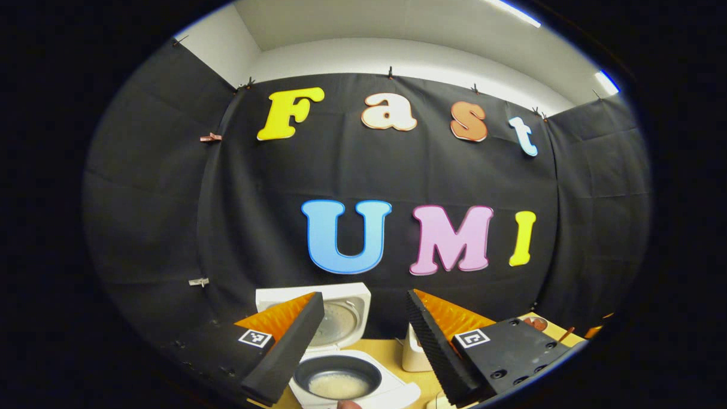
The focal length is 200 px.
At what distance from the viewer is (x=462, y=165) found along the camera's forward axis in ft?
2.35

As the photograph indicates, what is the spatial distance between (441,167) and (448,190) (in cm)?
10.9

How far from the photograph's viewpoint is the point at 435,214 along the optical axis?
2.243ft

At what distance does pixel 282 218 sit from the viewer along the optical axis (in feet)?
2.27

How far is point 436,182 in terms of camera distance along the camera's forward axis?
2.350 feet

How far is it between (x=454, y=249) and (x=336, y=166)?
0.59m

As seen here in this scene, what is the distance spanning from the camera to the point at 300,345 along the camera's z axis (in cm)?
7.7

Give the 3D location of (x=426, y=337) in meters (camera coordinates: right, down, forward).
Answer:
(0.036, 0.087, 0.080)

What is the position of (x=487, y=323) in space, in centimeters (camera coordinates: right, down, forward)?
(7.0, 7.6, 7.1)

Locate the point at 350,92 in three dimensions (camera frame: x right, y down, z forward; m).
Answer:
(-0.061, -0.605, 0.766)

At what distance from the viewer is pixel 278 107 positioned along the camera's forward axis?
74.9cm

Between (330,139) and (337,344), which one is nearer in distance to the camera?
(337,344)

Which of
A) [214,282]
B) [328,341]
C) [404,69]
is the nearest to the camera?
[328,341]

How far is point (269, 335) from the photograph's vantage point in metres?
0.06

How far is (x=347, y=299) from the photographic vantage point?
33.8 centimetres

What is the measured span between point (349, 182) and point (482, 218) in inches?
22.34

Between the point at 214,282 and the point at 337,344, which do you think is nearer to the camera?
the point at 337,344

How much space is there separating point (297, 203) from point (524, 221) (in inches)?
40.54

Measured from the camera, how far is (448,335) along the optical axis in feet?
0.22

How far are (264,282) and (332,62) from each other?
1.33 metres

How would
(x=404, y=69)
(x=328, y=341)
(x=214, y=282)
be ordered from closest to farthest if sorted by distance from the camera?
(x=328, y=341) < (x=214, y=282) < (x=404, y=69)

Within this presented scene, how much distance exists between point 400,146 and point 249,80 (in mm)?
1022

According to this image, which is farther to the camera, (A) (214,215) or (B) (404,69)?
(B) (404,69)
